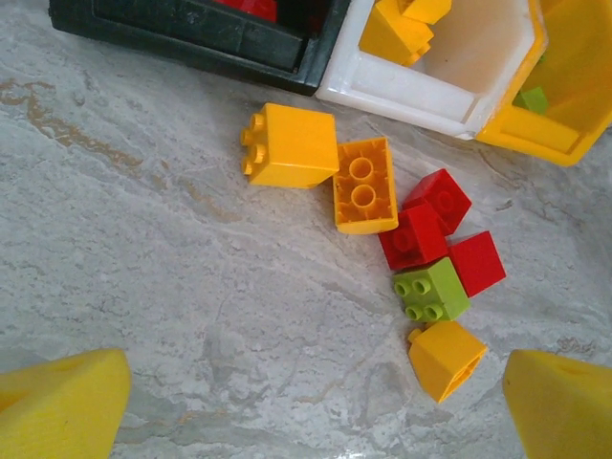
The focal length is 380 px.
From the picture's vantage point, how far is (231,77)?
21.0cm

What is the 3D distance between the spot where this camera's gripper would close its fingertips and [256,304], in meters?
0.101

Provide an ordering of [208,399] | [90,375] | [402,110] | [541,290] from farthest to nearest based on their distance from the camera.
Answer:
[541,290] → [402,110] → [208,399] → [90,375]

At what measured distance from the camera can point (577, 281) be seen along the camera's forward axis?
12.76 inches

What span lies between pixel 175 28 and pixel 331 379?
18.6 centimetres

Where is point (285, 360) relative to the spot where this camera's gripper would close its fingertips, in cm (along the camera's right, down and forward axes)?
(-1.4, 3.1, 9.7)

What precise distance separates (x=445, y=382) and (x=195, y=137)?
7.43 inches

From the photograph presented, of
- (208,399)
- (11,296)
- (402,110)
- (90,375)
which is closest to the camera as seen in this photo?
(90,375)

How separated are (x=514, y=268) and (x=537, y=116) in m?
0.114

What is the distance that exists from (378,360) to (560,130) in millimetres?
224

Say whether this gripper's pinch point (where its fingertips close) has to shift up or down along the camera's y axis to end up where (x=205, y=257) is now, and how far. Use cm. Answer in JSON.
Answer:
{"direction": "up", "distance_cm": 2.2}

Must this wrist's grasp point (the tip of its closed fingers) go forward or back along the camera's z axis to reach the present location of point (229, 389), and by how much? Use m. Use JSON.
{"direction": "forward", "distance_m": 0.082}

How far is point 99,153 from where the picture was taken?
0.171 meters

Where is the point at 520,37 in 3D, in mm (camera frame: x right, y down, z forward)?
(124, -114, 220)

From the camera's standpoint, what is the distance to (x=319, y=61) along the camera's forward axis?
189mm

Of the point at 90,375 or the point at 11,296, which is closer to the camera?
the point at 90,375

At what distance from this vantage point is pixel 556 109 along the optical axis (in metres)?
0.316

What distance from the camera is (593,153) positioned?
38.9cm

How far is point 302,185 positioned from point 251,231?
39 millimetres

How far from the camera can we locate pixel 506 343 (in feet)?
0.875

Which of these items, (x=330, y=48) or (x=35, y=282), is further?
(x=330, y=48)

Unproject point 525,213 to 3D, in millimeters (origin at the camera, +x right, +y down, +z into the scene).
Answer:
(180, -14, 311)

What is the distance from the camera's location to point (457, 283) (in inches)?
8.37

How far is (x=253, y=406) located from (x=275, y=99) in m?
0.168

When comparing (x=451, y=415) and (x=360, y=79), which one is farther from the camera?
(x=451, y=415)

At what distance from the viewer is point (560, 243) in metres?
0.325

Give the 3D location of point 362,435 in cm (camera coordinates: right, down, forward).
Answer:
(2.8, 11.1, 20.1)
